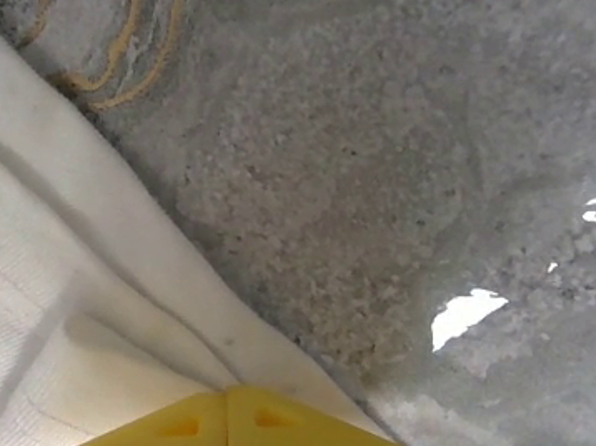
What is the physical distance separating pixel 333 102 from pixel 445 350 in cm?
3.8

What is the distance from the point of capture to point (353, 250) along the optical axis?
0.09 meters

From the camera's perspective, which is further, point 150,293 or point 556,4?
point 150,293

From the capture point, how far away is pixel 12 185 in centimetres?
8.7

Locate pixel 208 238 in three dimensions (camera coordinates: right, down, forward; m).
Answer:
(-0.012, 0.002, 0.089)

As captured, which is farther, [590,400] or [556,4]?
[590,400]

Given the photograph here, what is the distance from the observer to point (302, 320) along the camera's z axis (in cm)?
9.4

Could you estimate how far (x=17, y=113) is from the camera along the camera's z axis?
3.25 inches

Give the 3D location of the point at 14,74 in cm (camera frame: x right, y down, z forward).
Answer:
(-3.7, -1.9, 8.0)

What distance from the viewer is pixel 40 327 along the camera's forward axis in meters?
0.10

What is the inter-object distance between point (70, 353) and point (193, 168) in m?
0.04

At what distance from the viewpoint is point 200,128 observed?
0.08 m

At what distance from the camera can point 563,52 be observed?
7.4cm

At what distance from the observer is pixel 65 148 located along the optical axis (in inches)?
3.31

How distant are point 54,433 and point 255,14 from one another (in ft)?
0.24

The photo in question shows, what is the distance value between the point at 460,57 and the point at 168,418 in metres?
0.06

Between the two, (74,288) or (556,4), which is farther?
(74,288)

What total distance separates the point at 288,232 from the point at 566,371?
4.2 cm

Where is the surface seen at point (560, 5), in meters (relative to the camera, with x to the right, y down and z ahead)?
(0.028, -0.024, 0.072)

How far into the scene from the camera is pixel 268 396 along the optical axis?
0.09 m
